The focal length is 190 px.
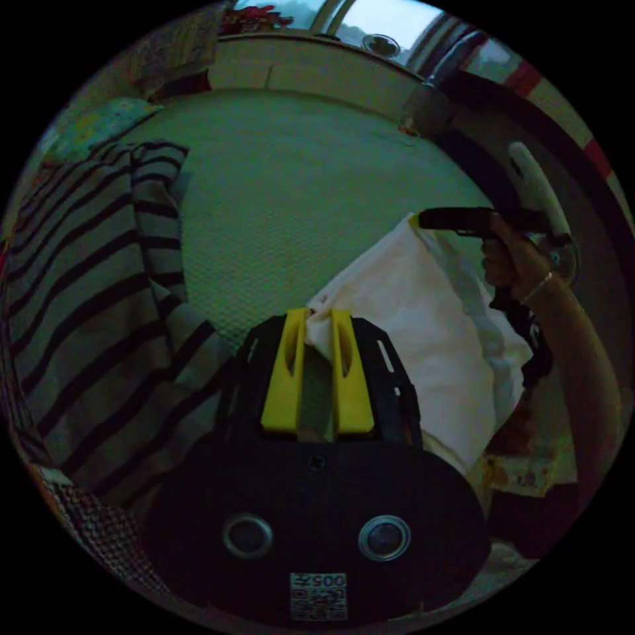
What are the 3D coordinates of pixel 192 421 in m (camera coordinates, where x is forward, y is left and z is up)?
(0.149, 0.133, -0.101)

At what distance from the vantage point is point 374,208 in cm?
30.5

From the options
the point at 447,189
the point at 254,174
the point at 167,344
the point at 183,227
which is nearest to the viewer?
the point at 167,344

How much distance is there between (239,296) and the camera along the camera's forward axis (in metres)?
0.198

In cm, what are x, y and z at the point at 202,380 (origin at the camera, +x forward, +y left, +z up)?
(15.7, 11.7, -5.6)

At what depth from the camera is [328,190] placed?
288 millimetres

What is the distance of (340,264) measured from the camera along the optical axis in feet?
0.811

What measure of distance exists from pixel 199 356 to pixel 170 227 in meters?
0.166

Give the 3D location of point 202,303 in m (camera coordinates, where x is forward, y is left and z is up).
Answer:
(0.187, 0.136, 0.023)

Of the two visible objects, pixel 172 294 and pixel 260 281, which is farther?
pixel 260 281

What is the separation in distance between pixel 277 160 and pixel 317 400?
17.16 inches

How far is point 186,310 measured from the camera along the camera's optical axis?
15.5 cm

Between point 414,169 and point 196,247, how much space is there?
693 millimetres

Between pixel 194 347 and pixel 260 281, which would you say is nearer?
pixel 194 347

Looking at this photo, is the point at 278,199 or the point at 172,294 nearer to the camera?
the point at 172,294

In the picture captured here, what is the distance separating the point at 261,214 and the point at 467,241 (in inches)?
19.72

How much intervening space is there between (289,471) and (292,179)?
386mm

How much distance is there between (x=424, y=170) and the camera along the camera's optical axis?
48.6 centimetres

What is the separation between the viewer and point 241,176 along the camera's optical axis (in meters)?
0.250

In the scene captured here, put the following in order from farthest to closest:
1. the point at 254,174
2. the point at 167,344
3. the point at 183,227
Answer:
1. the point at 254,174
2. the point at 183,227
3. the point at 167,344

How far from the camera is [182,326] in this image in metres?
0.149

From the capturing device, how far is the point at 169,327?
0.455 ft

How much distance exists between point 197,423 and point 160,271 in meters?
0.164
